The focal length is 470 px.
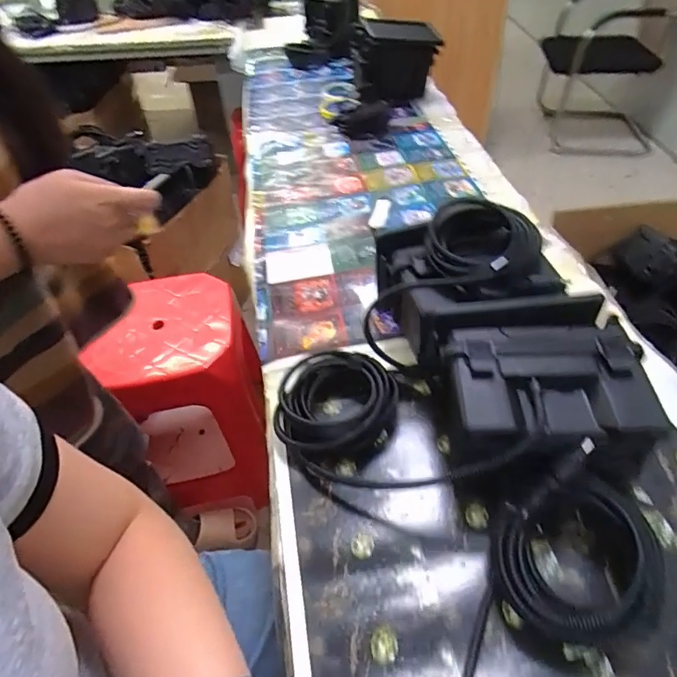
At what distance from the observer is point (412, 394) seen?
20.41 inches

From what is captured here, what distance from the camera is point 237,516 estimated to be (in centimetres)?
111.8

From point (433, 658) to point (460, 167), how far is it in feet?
2.33

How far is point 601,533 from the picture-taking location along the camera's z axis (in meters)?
0.41

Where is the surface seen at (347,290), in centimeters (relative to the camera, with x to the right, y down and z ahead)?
(1.3, -6.7, 63.0)

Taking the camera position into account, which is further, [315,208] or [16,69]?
[315,208]

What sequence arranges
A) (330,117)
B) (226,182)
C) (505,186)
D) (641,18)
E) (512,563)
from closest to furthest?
(512,563) → (505,186) → (330,117) → (226,182) → (641,18)

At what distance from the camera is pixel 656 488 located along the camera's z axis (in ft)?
1.40

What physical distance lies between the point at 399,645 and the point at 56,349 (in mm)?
417

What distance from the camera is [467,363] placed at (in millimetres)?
412

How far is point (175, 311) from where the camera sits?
100.5cm

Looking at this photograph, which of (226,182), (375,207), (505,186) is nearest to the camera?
(375,207)

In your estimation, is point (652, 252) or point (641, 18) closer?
point (652, 252)

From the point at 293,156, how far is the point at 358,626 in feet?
2.57

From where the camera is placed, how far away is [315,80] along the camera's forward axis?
3.809ft

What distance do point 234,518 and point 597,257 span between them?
0.99m

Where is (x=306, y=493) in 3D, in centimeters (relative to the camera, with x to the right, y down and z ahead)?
(-3.0, 14.2, 45.7)

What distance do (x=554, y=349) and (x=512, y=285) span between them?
7.9cm

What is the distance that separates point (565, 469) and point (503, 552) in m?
0.08

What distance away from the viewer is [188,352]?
0.96m

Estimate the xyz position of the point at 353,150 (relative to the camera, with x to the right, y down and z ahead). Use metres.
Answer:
(0.030, -0.372, 0.896)

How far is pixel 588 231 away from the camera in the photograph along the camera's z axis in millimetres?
985

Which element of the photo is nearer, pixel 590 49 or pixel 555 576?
pixel 555 576
